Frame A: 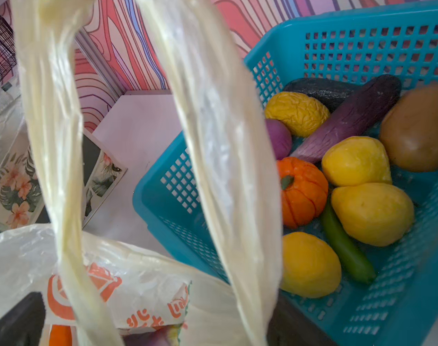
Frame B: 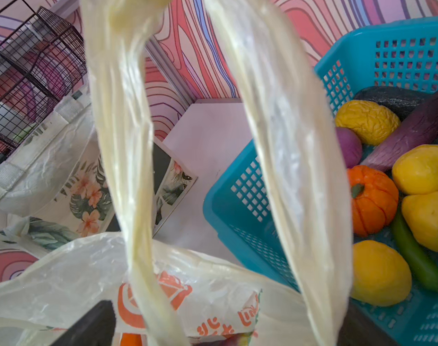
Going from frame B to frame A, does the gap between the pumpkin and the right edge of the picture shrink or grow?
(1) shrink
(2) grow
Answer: 2
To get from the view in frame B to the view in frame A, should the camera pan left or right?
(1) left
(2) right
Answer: 2
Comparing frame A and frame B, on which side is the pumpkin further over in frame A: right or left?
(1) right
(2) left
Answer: 2
